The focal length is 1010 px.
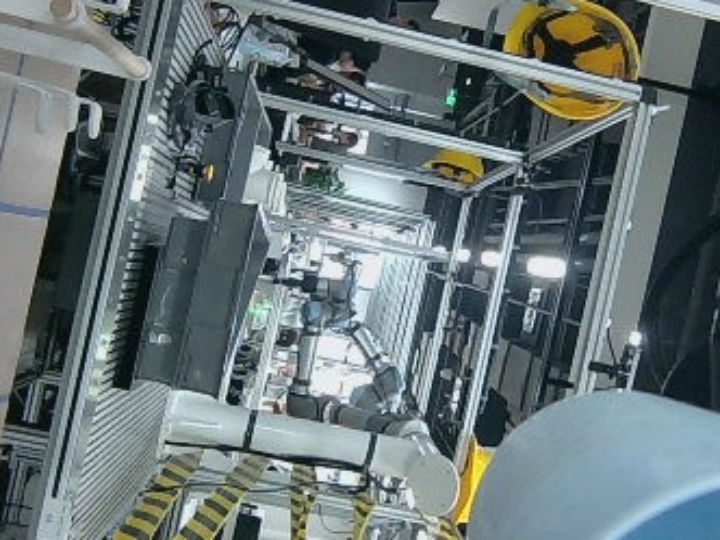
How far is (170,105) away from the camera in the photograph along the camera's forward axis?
199.0 cm

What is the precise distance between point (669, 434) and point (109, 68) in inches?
29.33

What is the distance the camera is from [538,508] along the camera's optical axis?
146mm

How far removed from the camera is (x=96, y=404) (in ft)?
6.436

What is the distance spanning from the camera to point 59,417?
6.046ft

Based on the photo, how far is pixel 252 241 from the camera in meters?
2.308

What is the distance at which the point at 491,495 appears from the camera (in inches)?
6.99

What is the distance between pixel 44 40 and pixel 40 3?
0.756 ft

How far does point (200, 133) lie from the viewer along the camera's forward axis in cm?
232.8

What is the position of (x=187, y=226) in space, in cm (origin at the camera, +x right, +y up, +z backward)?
(-38.5, 9.7, -227.0)

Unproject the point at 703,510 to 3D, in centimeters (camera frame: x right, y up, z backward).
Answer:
(6.8, -4.8, -19.7)

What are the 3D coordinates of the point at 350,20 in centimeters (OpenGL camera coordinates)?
(-1.7, 45.7, -185.3)

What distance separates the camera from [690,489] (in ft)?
0.398

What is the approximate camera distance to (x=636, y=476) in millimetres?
132
